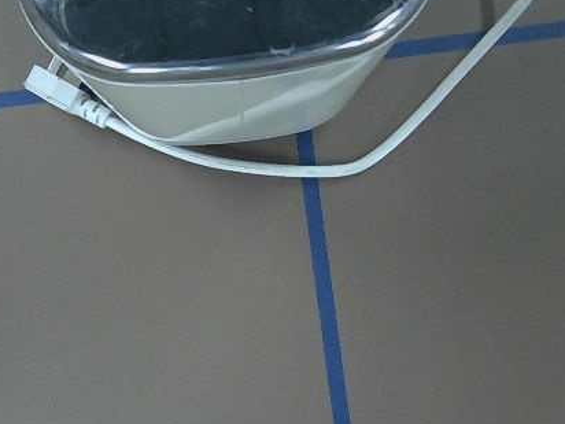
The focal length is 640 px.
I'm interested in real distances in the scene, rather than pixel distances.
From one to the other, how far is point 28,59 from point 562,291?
0.357 metres

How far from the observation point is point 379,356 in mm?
392

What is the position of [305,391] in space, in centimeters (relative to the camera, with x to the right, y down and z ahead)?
(1.3, 10.8, 38.8)

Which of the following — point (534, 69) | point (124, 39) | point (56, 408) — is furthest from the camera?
point (534, 69)

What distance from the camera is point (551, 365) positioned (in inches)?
15.65

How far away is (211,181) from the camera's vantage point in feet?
1.280

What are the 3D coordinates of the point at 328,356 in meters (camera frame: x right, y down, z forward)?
(0.027, 0.086, 0.390)

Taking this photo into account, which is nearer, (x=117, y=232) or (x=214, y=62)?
(x=214, y=62)

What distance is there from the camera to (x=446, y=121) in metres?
0.400

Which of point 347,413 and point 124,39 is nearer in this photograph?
point 124,39

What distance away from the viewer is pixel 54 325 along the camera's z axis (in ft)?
1.250

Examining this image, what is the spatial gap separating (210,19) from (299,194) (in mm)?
193

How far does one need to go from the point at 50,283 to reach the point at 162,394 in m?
0.096

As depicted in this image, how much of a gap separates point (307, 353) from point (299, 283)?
0.042m

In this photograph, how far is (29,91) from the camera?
1.265 feet

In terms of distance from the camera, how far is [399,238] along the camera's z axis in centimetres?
39.5

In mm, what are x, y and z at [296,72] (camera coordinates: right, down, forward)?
(5, -49, 224)

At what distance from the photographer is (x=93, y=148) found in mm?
387

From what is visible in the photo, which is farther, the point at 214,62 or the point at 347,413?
the point at 347,413

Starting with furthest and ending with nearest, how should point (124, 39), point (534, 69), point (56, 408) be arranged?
point (534, 69)
point (56, 408)
point (124, 39)

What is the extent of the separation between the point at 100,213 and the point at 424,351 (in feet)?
0.699

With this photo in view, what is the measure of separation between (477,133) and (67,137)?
0.253 meters

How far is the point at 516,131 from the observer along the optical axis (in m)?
0.402
